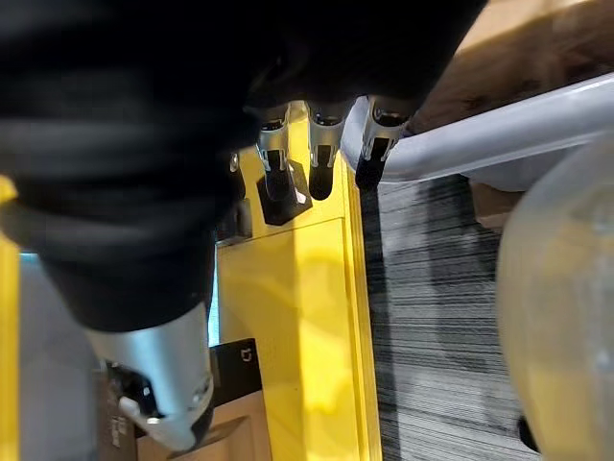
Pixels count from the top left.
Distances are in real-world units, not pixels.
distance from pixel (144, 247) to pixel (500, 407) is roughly 648 millimeters
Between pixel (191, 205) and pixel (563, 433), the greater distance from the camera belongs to pixel (563, 433).
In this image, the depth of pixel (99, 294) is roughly 68 millimeters.
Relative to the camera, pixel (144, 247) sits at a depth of 64 millimeters.
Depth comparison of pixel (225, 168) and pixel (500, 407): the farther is pixel (500, 407).
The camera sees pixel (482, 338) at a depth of 524 millimeters.
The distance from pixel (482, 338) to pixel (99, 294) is 613 millimeters.
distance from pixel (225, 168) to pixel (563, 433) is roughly 245 millimeters
